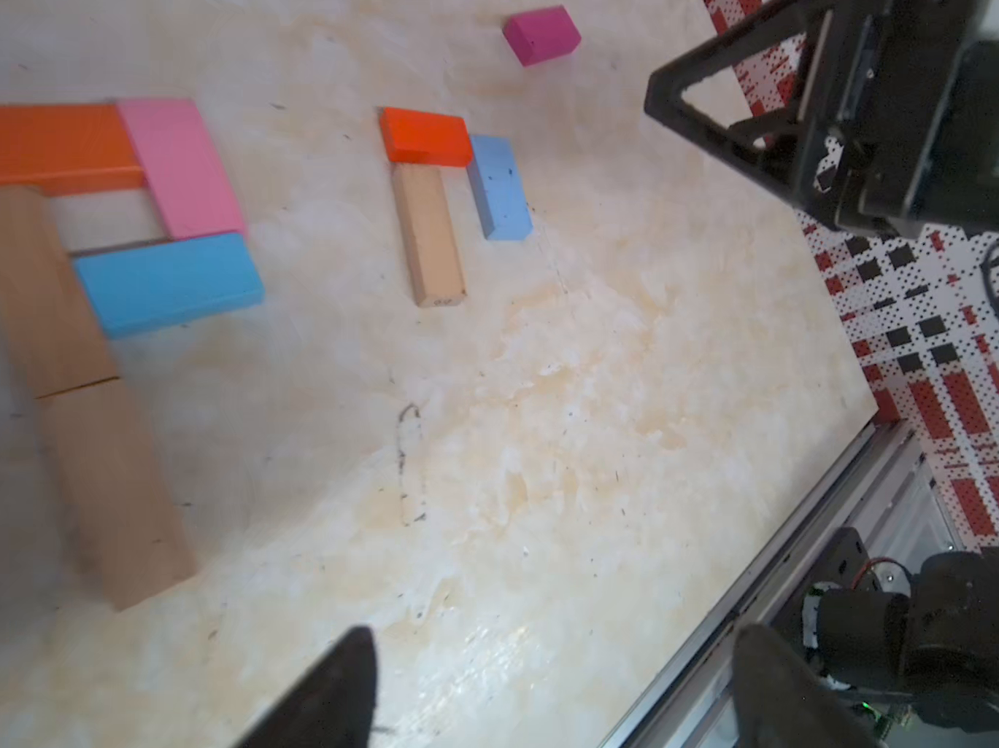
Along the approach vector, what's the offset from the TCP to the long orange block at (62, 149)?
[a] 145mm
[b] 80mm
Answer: [a]
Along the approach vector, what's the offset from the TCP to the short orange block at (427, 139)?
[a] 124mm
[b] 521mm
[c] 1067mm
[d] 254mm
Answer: [d]
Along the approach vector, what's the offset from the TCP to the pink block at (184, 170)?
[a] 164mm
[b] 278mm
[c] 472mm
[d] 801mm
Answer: [a]
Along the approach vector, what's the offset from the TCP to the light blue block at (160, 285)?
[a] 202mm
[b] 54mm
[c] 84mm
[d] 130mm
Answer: [d]
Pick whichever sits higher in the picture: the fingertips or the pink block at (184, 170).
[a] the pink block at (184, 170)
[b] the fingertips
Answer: [a]
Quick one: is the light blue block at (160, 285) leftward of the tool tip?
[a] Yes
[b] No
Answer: [a]
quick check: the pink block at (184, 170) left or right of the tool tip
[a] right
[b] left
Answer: [b]
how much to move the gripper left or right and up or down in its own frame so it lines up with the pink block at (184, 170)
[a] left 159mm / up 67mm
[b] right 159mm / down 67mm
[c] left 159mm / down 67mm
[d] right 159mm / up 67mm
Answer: [a]
